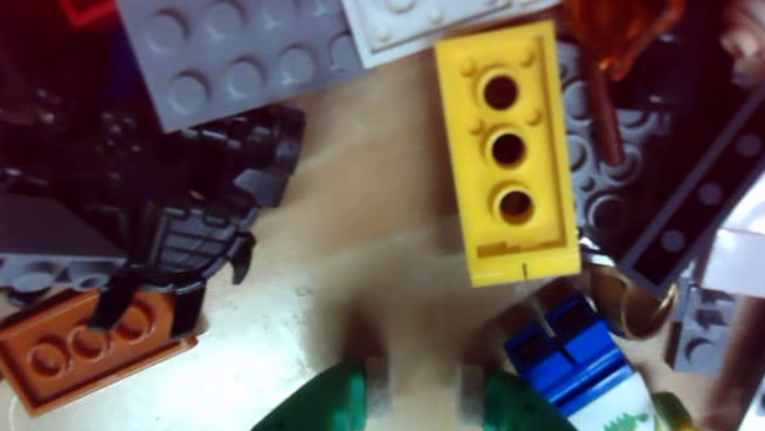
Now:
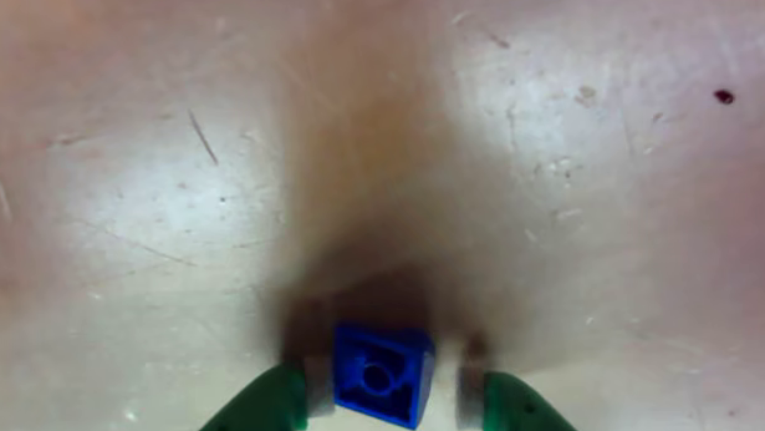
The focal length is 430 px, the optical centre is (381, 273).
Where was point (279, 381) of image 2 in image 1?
on the gripper
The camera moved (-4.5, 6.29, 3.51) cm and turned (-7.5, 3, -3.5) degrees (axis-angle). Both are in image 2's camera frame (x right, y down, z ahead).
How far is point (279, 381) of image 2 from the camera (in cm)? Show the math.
In image 1: it moves with the camera, so can't triangulate
Depth ≈ 11.1 cm
